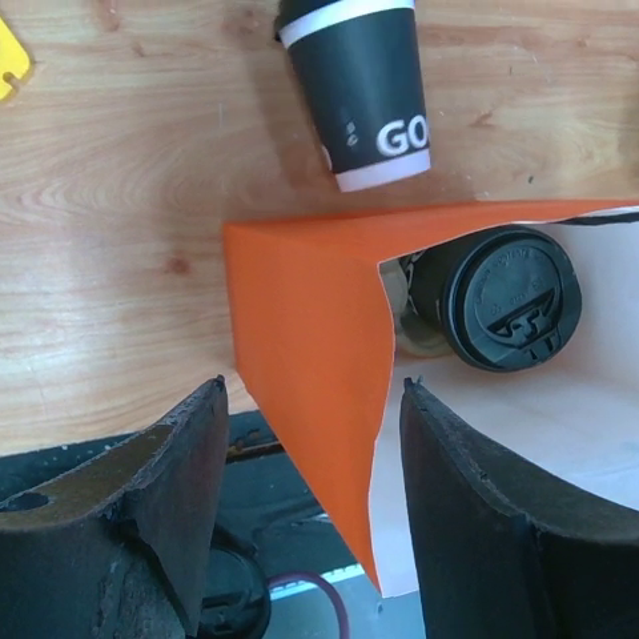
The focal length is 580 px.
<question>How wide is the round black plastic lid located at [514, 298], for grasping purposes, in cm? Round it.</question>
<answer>I'd estimate 9 cm.</answer>
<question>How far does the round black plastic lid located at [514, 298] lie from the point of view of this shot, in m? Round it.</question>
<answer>The camera is 0.34 m from the round black plastic lid located at [514, 298].</answer>
